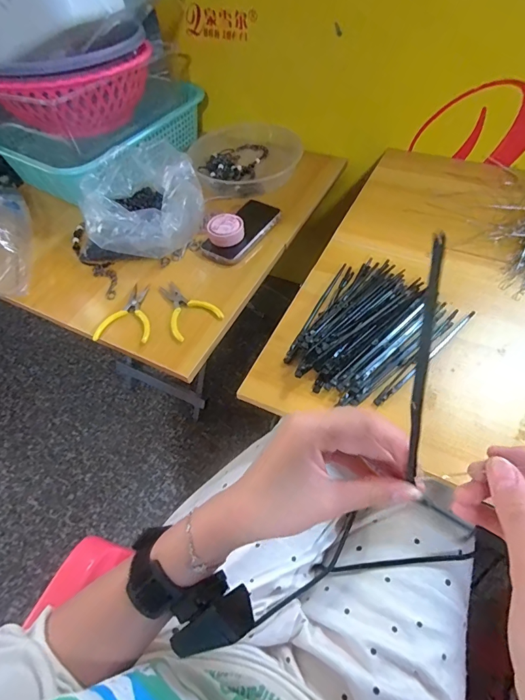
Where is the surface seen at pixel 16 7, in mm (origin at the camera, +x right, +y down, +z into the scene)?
(-373, -519, 598)

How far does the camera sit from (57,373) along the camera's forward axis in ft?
3.74

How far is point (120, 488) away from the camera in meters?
0.94

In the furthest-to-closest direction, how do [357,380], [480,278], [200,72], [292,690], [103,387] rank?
[103,387]
[200,72]
[480,278]
[357,380]
[292,690]

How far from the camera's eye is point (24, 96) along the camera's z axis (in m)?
0.61

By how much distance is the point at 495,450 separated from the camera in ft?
0.69

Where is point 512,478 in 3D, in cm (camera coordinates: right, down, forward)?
(12.7, 6.5, 20.0)

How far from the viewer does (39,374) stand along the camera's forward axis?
114.0cm

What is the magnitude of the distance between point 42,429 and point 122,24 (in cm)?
90.5

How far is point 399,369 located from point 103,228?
49.4 cm

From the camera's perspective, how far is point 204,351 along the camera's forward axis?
0.54 m

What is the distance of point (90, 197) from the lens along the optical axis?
627 millimetres

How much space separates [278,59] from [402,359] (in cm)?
62.0

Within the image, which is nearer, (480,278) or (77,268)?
(480,278)

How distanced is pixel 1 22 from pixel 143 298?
47.7 cm

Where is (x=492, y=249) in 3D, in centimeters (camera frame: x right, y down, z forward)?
(32.7, -14.2, 56.1)

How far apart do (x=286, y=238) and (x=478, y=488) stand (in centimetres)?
53.2

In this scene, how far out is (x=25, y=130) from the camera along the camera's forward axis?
29.81 inches

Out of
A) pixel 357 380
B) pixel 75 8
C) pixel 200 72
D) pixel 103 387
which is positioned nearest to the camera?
pixel 357 380

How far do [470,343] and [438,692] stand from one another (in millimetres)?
350

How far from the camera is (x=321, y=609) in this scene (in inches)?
16.38

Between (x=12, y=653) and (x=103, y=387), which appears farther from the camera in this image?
(x=103, y=387)

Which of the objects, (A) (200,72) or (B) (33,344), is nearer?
(A) (200,72)
